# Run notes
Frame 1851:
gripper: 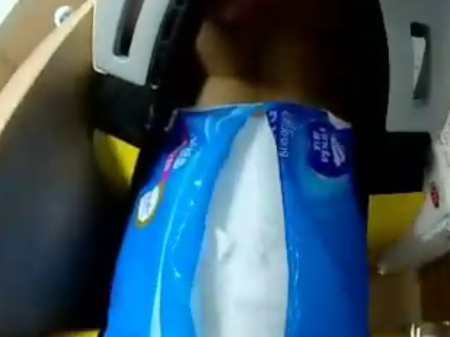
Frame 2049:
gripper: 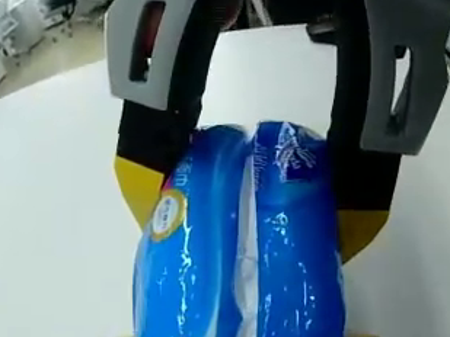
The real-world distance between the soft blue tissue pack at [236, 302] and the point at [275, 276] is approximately 0.014 m.
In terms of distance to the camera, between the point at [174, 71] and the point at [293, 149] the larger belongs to the point at [293, 149].
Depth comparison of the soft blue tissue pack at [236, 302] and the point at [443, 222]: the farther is the point at [443, 222].
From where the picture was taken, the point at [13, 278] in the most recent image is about 0.218 m away.
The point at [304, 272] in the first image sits 0.082 m from the camera.
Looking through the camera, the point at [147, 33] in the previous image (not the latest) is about 0.087 m away.
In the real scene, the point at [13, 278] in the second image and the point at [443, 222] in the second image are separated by 0.365 m, point to point.
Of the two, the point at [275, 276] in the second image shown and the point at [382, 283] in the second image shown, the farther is the point at [382, 283] in the second image shown.
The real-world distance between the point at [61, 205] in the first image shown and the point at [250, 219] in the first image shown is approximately 0.063 m.
